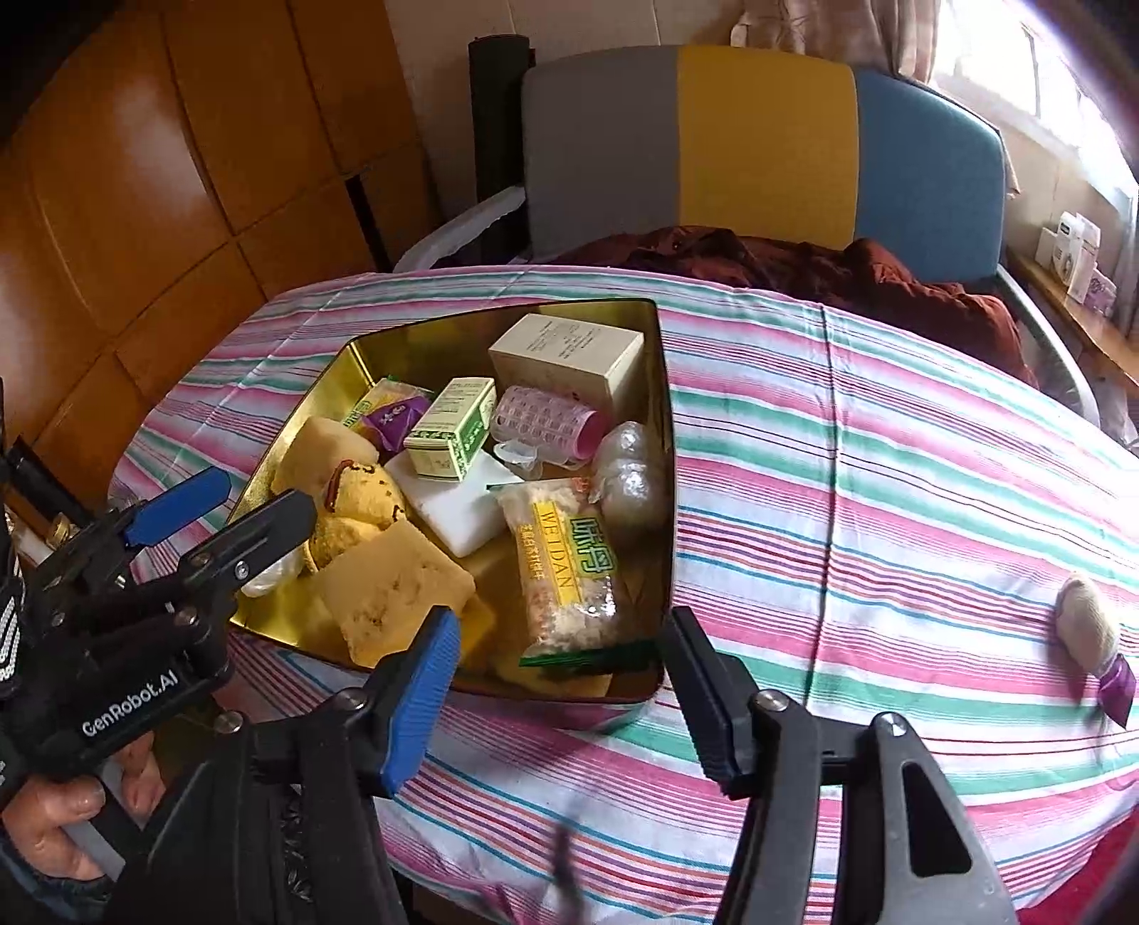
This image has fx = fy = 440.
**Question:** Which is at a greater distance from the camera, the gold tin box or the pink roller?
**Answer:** the pink roller

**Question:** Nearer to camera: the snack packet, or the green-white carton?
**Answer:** the snack packet

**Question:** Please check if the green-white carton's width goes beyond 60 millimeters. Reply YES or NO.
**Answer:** NO

